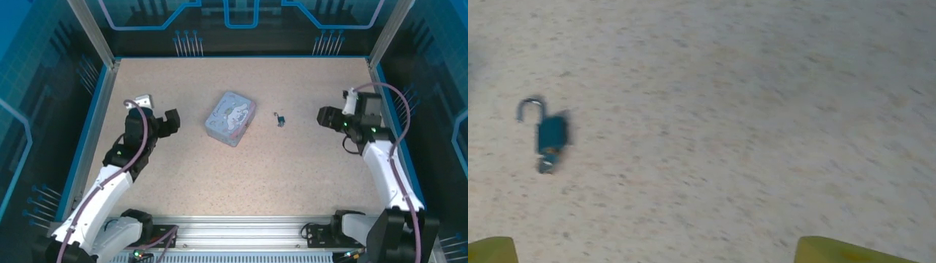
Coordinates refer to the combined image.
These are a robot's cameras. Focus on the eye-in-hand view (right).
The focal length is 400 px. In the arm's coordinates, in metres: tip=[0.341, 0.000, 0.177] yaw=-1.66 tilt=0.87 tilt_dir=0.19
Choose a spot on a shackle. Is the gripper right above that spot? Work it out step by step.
Shackle: at (531, 106)
Where the gripper would land: (741, 259)
Offset right in the picture ≈ -0.161 m
Offset up in the picture ≈ 0.120 m
Picture right, in the arm's axes = (cos(yaw), sin(yaw)) = (cos(-1.66), sin(-1.66)) = (-0.089, -0.996)
Picture up, in the arm's axes = (-sin(yaw), cos(yaw)) = (0.996, -0.089)
Move = offset right × picture right + offset up × picture up = -0.161 × (-0.089, -0.996) + 0.120 × (0.996, -0.089) = (0.134, 0.150) m
Goal = tip + move = (0.341, 0.000) + (0.134, 0.150) = (0.475, 0.150) m
Distance to move = √(0.134² + 0.150²) = 0.201 m
Lined up (within 0.02 m)? 0.201 ≥ 0.02, so no
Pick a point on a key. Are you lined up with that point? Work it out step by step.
Key: at (543, 163)
Where the gripper would land: (741, 259)
Offset right in the picture ≈ -0.142 m
Offset up in the picture ≈ 0.069 m
Picture right, in the arm's axes = (cos(yaw), sin(yaw)) = (cos(-1.66), sin(-1.66)) = (-0.089, -0.996)
Picture up, in the arm's axes = (-sin(yaw), cos(yaw)) = (0.996, -0.089)
Move = offset right × picture right + offset up × picture up = -0.142 × (-0.089, -0.996) + 0.069 × (0.996, -0.089) = (0.081, 0.135) m
Goal = tip + move = (0.341, 0.000) + (0.081, 0.135) = (0.422, 0.135) m
Distance to move = √(0.081² + 0.135²) = 0.157 m
Lined up (within 0.02 m)? 0.157 ≥ 0.02, so no
